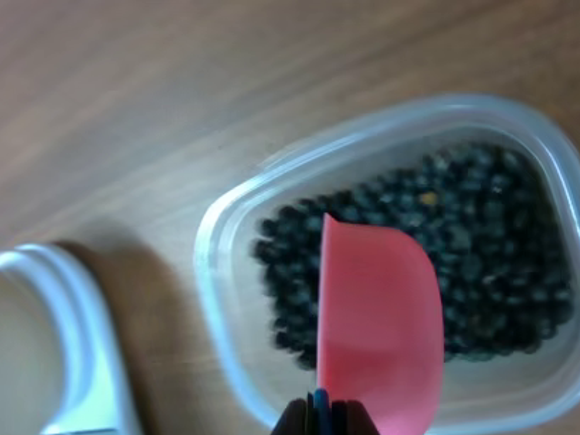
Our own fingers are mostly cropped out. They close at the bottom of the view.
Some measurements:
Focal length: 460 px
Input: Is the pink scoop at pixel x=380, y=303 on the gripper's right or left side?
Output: right
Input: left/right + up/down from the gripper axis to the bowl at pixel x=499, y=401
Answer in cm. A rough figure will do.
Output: right 6 cm; down 4 cm
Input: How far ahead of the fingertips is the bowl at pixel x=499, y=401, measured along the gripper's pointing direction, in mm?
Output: 55 mm
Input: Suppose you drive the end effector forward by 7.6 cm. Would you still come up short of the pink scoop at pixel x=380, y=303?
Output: no
